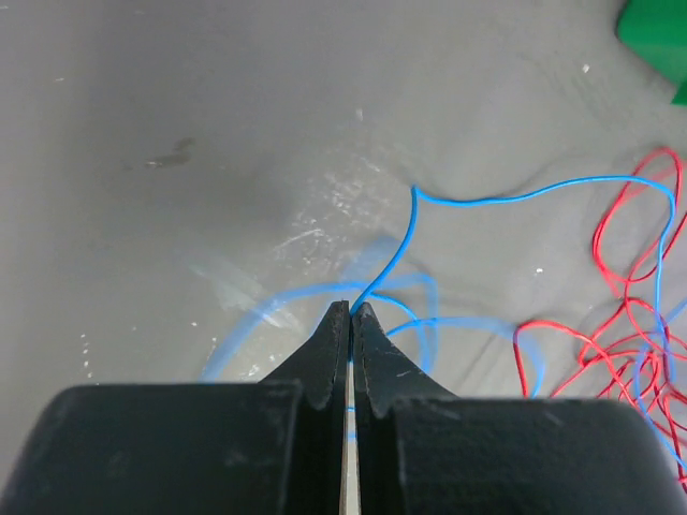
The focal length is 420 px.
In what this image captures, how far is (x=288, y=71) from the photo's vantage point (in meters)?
0.15

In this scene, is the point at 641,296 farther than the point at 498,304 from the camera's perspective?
Yes

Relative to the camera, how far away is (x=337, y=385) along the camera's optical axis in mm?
77

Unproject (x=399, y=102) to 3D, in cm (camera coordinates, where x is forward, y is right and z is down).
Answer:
(16.9, 2.0, -6.3)

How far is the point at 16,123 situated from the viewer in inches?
5.12

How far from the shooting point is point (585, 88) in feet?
0.64

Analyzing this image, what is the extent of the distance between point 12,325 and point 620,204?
0.30 metres

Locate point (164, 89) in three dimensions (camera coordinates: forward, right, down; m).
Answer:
(0.139, -0.062, -0.056)

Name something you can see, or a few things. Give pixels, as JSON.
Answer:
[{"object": "blue cable", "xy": [484, 201]}, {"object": "red cable", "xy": [597, 241]}]

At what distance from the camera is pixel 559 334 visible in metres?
0.28

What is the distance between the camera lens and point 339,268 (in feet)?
0.64

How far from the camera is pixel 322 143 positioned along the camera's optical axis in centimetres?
16.5

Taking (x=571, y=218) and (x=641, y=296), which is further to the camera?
(x=641, y=296)

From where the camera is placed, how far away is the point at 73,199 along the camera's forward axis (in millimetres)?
144

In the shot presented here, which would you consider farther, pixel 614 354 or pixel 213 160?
pixel 614 354

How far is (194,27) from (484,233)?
15.6 centimetres

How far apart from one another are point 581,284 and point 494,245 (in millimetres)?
83

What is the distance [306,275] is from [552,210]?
137 millimetres
